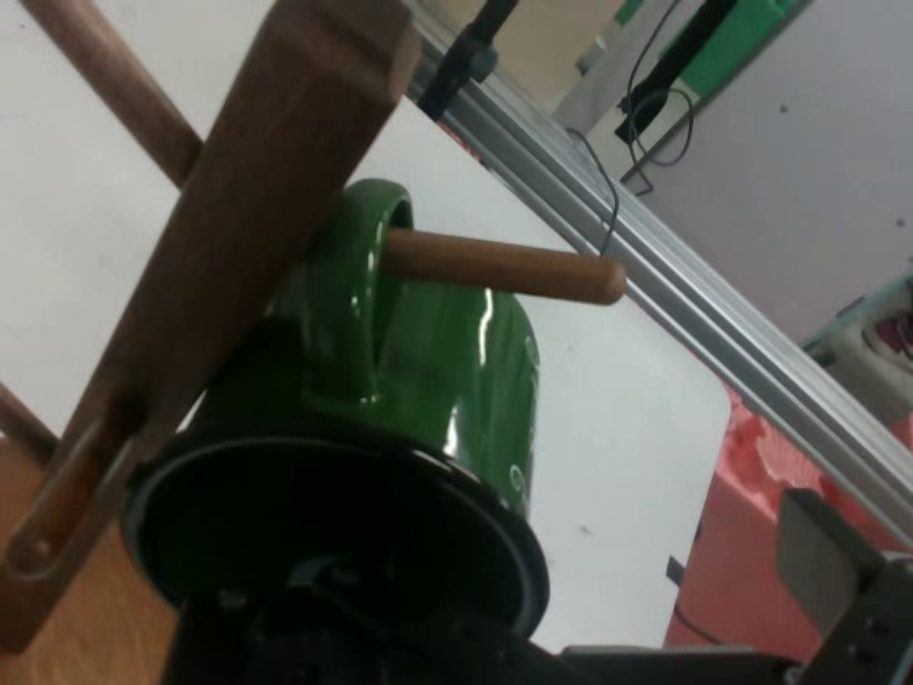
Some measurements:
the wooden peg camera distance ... 16.0 centimeters
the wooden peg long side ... 4.5 centimeters
